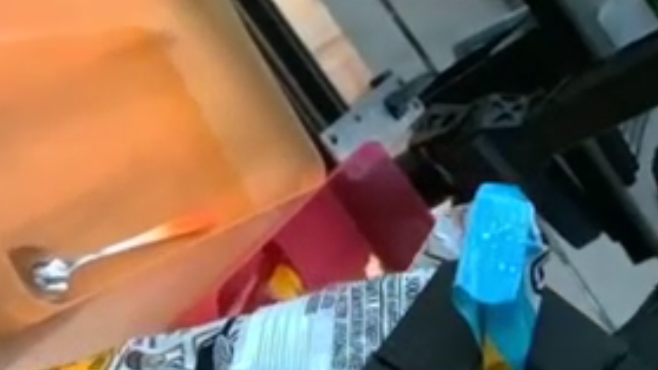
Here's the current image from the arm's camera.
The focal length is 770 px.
**Work out how far point [331, 109] is from the camera's viewpoint.**
68.7 cm.

**Work out how far point [656, 60] is from the camera's viewpoint.**
48.9 cm.

**Work out how far point [20, 116] is from the camera's viewpoint.**
47.4 cm.

**Work out how far point [359, 243] is from the camera's viewpoint.**
60.0 cm.

**Work out how far point [496, 361] is from the camera's viewpoint.**
7.7 cm.

**Work out how far point [456, 196] is from the camera's viewpoint.**
64.3 cm.

**At what distance from the camera does point [147, 274] appear?**
48.7 cm.

**Tell me the distance between point [359, 243] and point [456, 196].**
10.1 cm.

